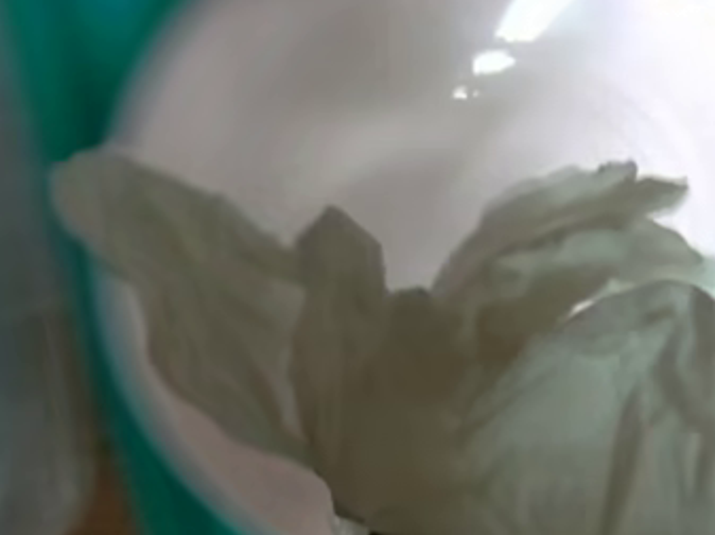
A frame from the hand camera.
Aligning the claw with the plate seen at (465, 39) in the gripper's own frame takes 0.4 cm right and 5.1 cm up.
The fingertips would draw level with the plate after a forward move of 9.5 cm.
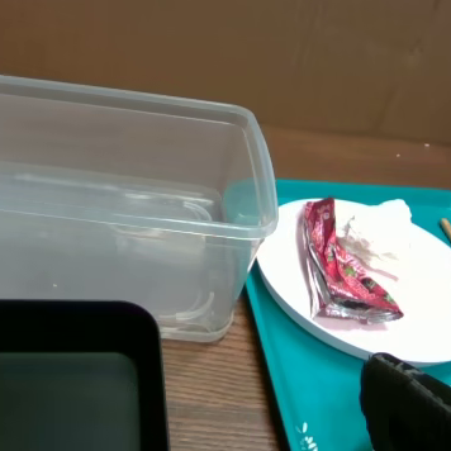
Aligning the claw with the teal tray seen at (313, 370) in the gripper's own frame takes 9.9 cm right and 13.9 cm down.
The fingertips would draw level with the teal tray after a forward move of 13.5 cm.
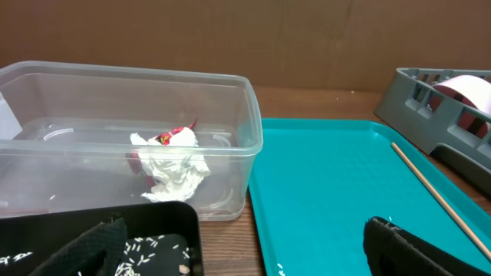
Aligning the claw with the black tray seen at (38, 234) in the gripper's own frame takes 18.8 cm left and 10.4 cm down.
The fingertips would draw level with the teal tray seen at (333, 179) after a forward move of 22.7 cm.
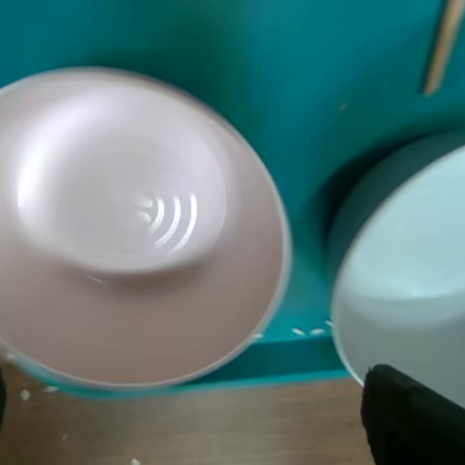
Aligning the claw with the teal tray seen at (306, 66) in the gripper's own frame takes 4.7 cm right and 5.9 cm up.
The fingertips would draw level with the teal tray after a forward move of 10.3 cm.
